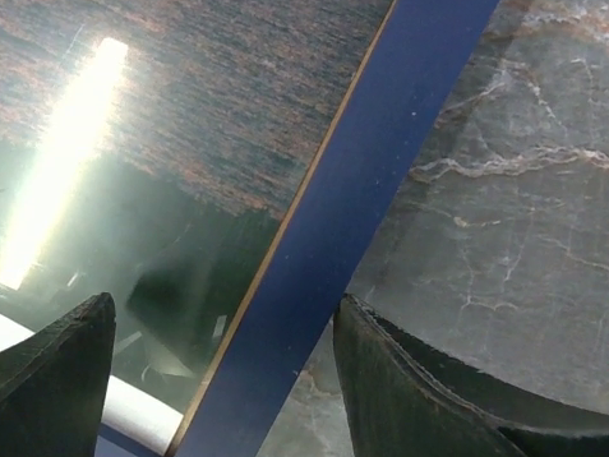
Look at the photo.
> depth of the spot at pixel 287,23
0.144 m
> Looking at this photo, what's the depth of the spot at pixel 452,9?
0.140 m
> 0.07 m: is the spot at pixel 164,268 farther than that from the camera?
yes
